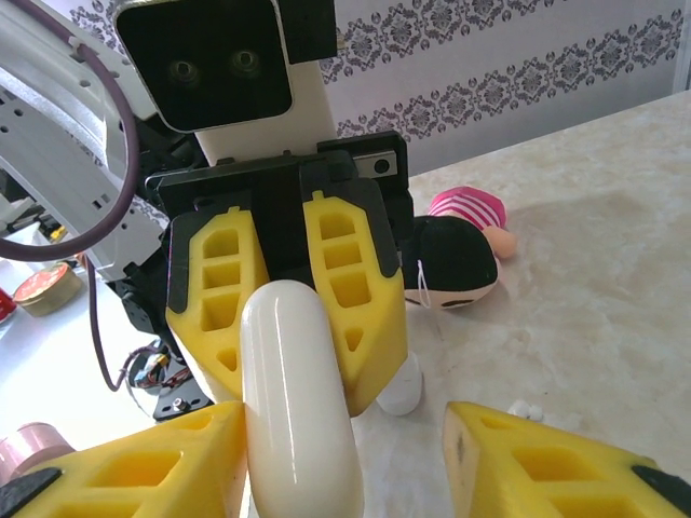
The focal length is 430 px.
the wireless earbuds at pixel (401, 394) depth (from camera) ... 37.0 centimeters.
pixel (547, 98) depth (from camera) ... 67.8 centimeters.
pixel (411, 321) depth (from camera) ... 45.1 centimeters.
